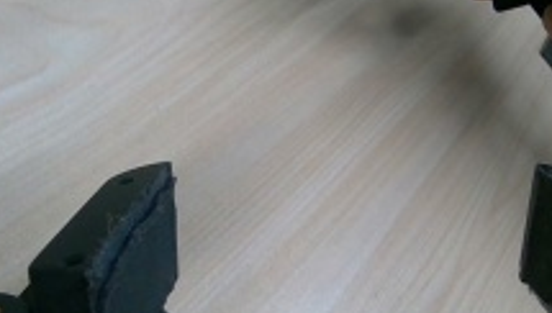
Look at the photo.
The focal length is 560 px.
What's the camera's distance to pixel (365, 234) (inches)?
8.8 inches
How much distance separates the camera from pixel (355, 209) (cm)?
22.5 centimeters
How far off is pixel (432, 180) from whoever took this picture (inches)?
10.2 inches
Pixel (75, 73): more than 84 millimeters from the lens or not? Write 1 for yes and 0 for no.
1
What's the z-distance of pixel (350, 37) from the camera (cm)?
27.2 centimeters
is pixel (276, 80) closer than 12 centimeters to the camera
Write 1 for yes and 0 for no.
0
